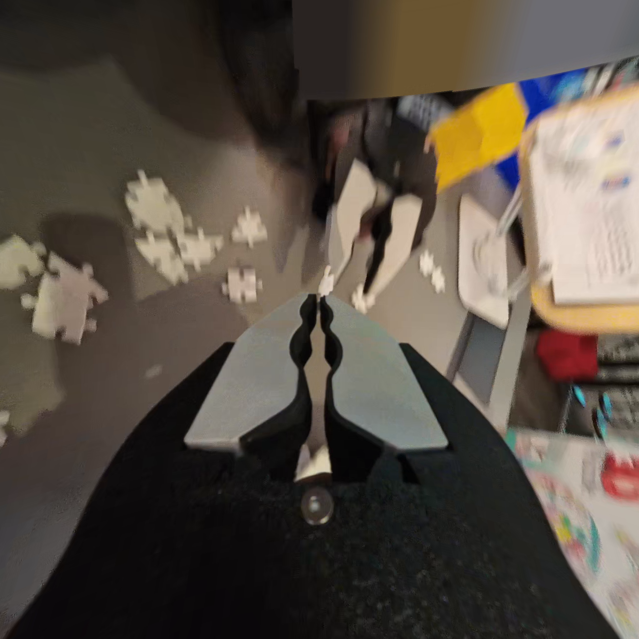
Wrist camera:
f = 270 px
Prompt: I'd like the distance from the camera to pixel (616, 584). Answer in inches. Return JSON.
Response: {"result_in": 9.5}

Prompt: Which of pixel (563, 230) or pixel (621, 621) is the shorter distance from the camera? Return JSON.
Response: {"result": "pixel (621, 621)"}

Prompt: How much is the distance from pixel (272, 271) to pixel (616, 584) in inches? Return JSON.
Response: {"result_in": 17.0}

